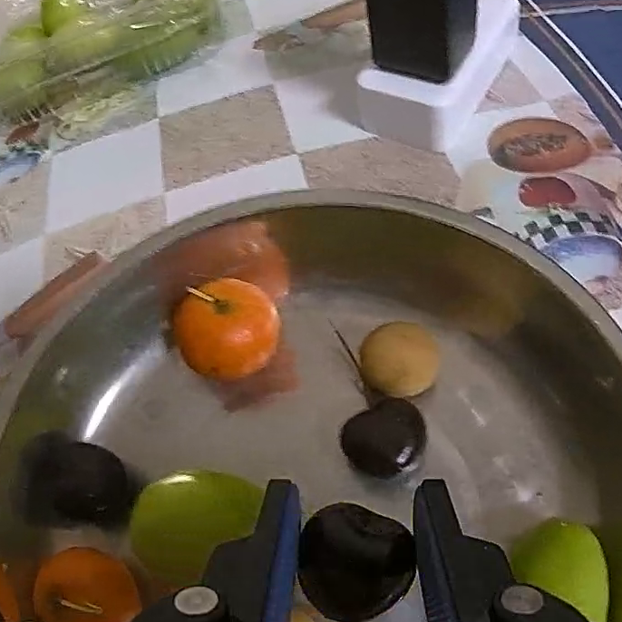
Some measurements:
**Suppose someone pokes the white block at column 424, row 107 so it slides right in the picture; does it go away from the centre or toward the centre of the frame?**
Away from the centre

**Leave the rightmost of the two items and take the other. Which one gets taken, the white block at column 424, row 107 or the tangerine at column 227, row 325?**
The tangerine

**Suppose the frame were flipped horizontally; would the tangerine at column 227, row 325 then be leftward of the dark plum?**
No

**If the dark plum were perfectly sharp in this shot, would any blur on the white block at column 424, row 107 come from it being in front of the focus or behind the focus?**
Behind the focus

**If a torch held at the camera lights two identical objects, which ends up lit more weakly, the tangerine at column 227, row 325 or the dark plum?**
The tangerine

